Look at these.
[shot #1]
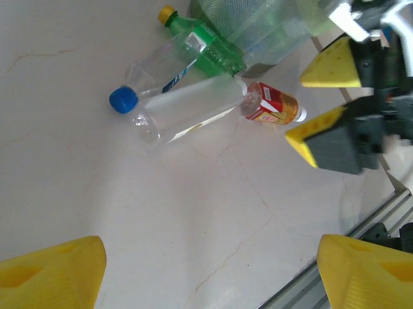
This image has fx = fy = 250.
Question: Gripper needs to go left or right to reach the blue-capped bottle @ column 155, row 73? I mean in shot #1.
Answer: Left.

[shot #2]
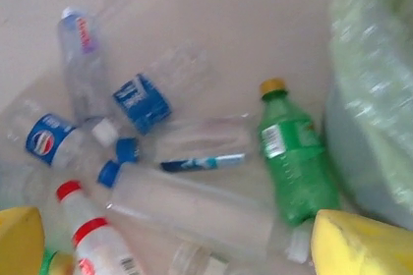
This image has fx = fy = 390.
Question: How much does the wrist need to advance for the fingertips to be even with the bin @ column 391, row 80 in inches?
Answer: Approximately 3.7 in.

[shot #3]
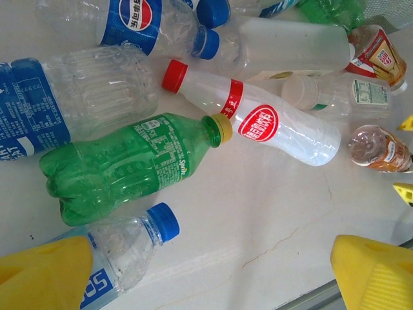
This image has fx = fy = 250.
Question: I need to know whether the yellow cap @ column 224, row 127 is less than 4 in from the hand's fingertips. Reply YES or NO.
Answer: NO.

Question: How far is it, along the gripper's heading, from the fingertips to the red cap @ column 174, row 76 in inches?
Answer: Approximately 7.1 in.

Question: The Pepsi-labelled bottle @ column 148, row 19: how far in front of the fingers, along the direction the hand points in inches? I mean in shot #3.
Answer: Approximately 6.4 in.

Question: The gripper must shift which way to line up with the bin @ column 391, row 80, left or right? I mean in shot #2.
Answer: Right.

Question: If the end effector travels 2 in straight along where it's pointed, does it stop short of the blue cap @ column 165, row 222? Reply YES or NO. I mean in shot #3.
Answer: YES.

